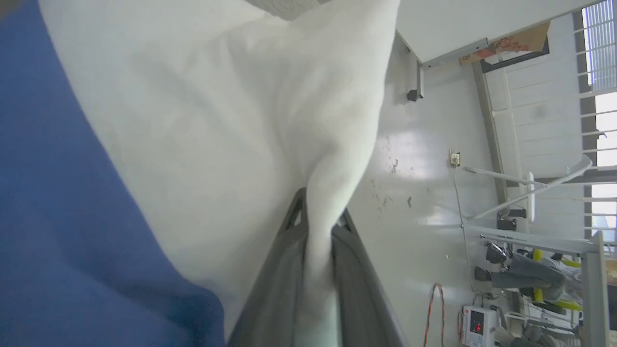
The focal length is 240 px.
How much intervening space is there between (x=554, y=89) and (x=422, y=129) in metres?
2.093

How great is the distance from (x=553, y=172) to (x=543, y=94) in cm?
79.8

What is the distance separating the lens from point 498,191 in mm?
2576

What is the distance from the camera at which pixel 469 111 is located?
212.1 centimetres

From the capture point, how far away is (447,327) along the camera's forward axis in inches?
52.68

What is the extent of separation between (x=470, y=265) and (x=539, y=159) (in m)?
1.640

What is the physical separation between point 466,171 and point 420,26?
1.287 meters

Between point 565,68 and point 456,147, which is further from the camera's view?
point 565,68

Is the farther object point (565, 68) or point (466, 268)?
point (565, 68)

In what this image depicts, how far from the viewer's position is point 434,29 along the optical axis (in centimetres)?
101.2

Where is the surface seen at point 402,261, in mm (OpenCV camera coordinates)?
(413, 394, 1048)

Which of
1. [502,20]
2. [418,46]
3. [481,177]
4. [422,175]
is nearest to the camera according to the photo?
[502,20]

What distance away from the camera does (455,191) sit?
5.288ft

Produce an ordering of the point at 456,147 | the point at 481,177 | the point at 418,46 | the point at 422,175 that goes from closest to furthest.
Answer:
the point at 418,46
the point at 422,175
the point at 456,147
the point at 481,177

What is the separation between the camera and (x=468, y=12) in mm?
908

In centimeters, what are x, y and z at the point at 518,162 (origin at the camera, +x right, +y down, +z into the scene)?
(228.8, -11.3, 252.7)

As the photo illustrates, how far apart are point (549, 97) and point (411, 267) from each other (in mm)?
2558

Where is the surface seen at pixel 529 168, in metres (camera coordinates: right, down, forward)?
(2.366, -0.044, 2.472)

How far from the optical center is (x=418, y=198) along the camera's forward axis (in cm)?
121.6

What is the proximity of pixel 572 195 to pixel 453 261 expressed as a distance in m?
2.000

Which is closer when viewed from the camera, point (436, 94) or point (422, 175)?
point (422, 175)

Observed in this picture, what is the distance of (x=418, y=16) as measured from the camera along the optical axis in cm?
95.8

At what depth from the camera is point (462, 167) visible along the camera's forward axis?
1.783 metres
